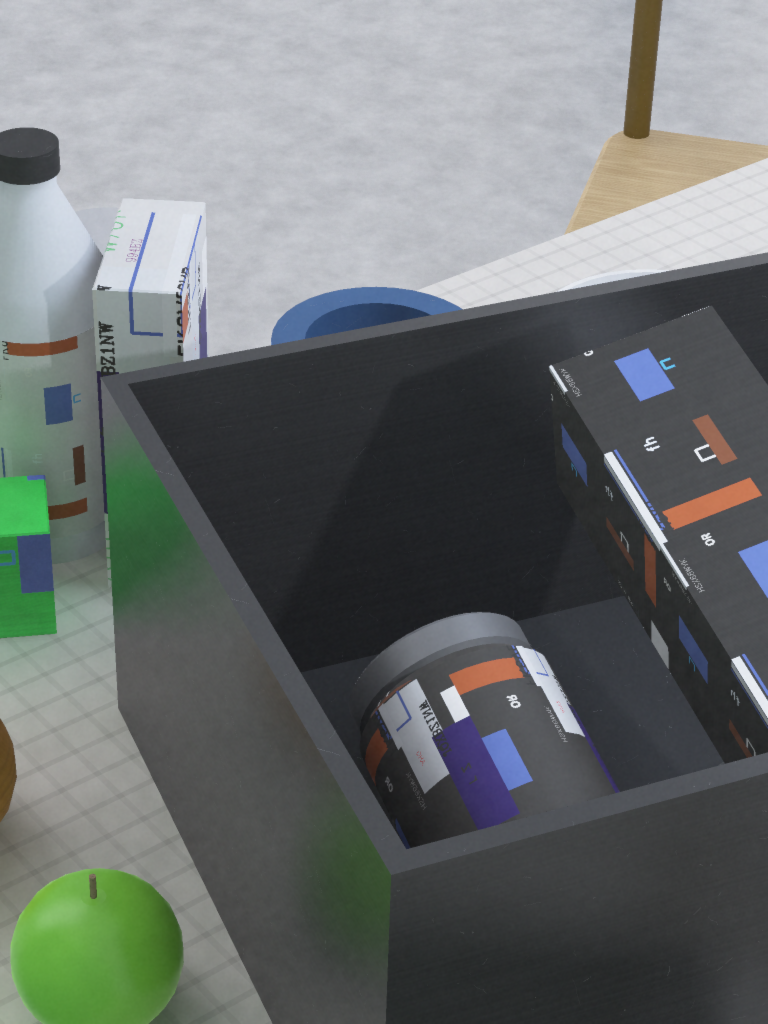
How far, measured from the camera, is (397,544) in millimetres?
1011

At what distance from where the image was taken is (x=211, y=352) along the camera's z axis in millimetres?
2965

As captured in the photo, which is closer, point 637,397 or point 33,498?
point 637,397

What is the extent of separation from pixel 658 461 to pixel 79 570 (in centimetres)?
34.5

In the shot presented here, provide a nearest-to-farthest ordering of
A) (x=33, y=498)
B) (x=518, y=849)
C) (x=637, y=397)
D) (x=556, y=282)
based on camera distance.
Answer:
1. (x=518, y=849)
2. (x=637, y=397)
3. (x=33, y=498)
4. (x=556, y=282)

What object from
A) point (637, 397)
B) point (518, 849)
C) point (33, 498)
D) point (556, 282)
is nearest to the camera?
point (518, 849)

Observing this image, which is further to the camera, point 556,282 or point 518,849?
point 556,282

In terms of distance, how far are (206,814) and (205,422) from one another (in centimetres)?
15.9

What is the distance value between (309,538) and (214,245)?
2251mm

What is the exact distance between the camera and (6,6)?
12.668 feet

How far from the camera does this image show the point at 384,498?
99.4cm

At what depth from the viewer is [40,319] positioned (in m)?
1.02

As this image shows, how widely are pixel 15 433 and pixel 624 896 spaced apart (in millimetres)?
432

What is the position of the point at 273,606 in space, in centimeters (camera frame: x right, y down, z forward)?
(-4.8, 4.1, 100.3)

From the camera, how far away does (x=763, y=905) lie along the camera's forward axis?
76.7cm

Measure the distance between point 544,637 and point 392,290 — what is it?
252 millimetres

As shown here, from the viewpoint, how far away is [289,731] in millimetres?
761

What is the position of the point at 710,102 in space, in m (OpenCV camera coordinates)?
(0.512, -0.642, 3.622)

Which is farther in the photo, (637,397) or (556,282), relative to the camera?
(556,282)

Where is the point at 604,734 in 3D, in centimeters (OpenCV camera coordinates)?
(9.5, 9.6, 100.1)

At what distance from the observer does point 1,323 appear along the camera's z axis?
3.356 feet

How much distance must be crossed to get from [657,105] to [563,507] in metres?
2.67

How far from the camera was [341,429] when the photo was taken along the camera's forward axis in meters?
0.96
